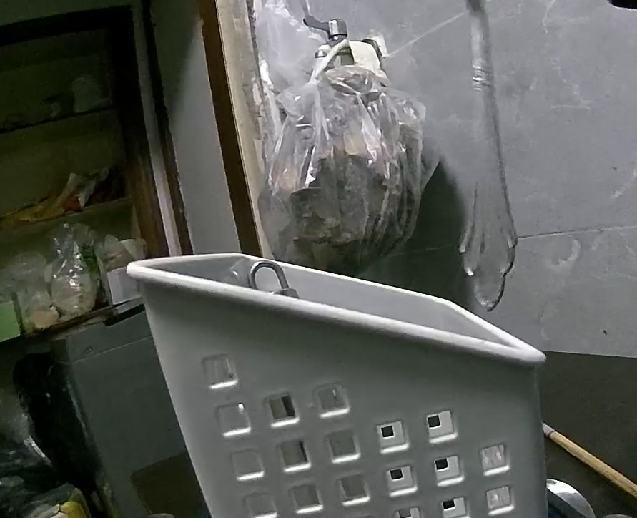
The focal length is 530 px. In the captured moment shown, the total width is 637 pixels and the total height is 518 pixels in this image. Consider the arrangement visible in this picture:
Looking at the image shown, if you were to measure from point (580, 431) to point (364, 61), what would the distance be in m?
0.600

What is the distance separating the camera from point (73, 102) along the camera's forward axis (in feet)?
6.295

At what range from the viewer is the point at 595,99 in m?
0.499

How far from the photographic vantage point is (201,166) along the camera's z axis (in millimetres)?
1639

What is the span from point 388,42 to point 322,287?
66.0 centimetres

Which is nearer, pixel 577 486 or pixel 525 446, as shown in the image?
pixel 525 446

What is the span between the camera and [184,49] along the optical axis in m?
1.629

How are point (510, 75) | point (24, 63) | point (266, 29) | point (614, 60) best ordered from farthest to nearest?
1. point (24, 63)
2. point (266, 29)
3. point (510, 75)
4. point (614, 60)

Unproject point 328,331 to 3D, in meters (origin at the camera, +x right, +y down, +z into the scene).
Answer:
(0.002, 0.013, 0.095)

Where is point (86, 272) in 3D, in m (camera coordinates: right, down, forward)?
(-0.880, 0.018, 1.906)

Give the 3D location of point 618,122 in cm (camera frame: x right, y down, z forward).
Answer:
(29.8, -15.5, 48.0)

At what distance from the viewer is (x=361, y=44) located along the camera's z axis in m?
0.777

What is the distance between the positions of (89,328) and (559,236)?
0.923m

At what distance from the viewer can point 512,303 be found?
0.652 m

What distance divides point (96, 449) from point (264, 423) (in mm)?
1117

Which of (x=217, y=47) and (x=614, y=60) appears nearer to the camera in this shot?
(x=614, y=60)

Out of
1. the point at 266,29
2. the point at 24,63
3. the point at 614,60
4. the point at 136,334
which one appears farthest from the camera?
the point at 24,63

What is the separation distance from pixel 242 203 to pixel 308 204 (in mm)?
389

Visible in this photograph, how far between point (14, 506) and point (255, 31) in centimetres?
139.0

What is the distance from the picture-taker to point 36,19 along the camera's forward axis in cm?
181.3

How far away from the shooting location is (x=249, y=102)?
0.903 metres

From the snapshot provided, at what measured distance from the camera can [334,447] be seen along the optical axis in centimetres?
9.7

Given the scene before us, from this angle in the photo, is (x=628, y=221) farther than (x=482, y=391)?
Yes
